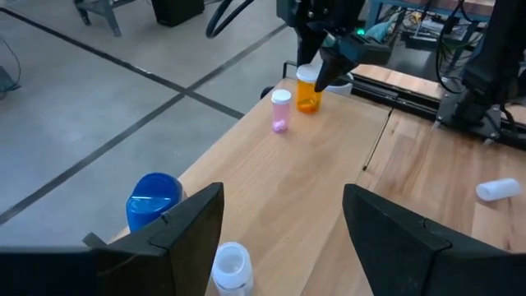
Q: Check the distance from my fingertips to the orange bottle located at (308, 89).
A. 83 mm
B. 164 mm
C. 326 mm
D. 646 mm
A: C
